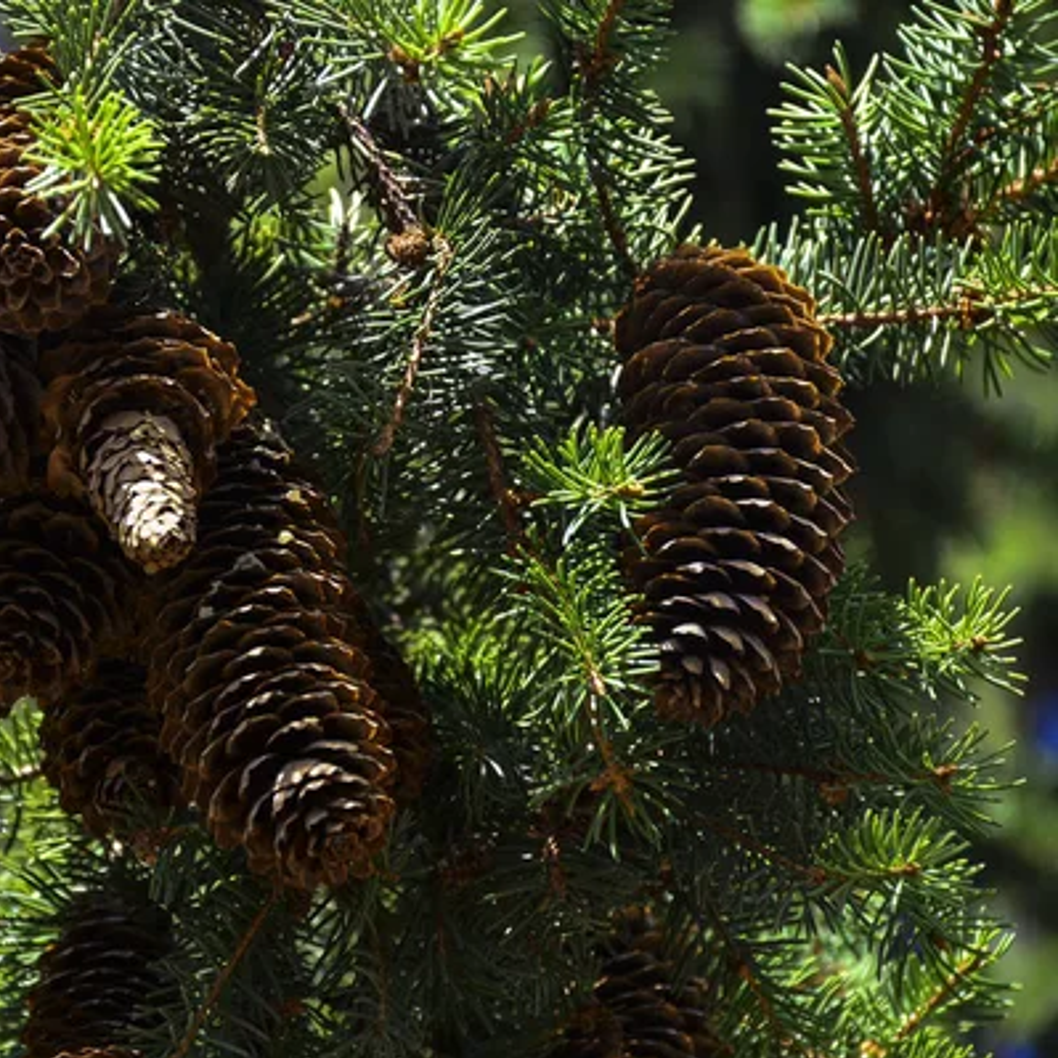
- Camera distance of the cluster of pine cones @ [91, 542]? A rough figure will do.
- 0.67 m
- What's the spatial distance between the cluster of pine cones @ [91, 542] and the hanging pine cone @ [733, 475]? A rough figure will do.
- 0.14 m
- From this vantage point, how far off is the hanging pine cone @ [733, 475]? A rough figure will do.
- 0.65 m
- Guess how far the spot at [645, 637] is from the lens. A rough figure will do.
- 0.65 m
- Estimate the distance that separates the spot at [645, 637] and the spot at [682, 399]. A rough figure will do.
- 0.06 m
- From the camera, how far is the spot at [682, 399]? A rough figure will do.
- 0.67 m
